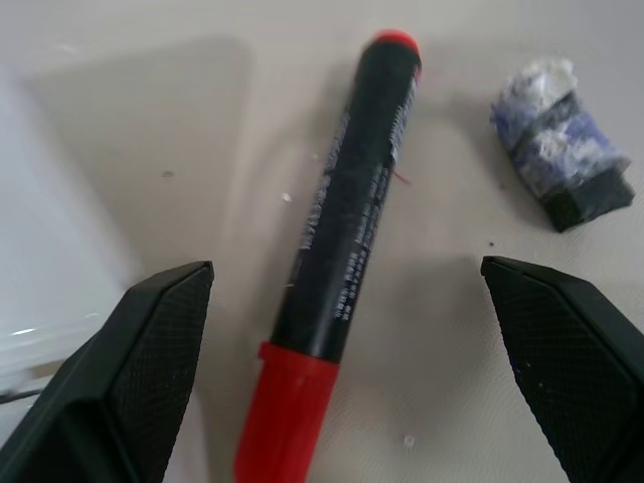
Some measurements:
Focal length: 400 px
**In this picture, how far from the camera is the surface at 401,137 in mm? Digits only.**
117

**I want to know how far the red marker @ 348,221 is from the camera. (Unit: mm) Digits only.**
96

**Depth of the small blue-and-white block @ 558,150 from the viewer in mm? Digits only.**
98

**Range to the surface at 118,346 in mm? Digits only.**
61

